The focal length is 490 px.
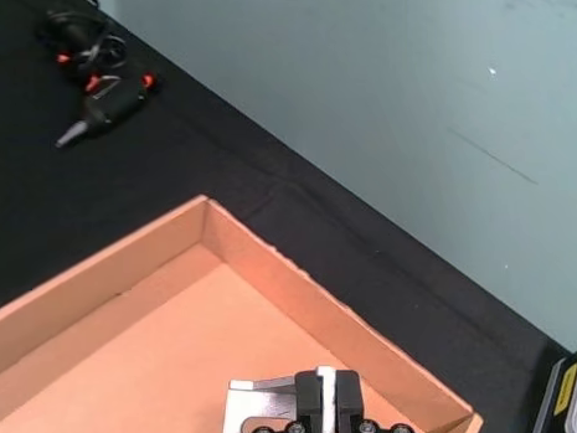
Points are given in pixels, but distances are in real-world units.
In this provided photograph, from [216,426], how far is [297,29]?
588mm

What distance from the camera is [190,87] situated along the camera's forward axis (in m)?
0.450

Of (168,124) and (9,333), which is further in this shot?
(168,124)

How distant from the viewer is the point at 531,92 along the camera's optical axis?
0.530 meters

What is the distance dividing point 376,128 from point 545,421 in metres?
0.468

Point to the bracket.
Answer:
[252,427]

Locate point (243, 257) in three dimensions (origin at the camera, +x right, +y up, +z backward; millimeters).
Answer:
(-28, -25, -305)

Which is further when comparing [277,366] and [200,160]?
[200,160]

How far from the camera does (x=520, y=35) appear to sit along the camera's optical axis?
1.683ft

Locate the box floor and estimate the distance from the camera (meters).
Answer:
[103,397], 0.244 meters

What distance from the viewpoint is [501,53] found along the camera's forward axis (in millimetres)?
533

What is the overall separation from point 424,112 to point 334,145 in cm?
16.5

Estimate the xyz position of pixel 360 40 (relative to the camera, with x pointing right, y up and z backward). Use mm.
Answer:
(95, 232, -639)

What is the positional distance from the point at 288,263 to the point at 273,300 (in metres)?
0.034

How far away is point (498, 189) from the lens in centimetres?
60.5

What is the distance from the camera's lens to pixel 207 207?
0.305m

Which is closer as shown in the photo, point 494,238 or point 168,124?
point 168,124

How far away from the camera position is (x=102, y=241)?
31.2cm

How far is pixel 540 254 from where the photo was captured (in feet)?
1.992
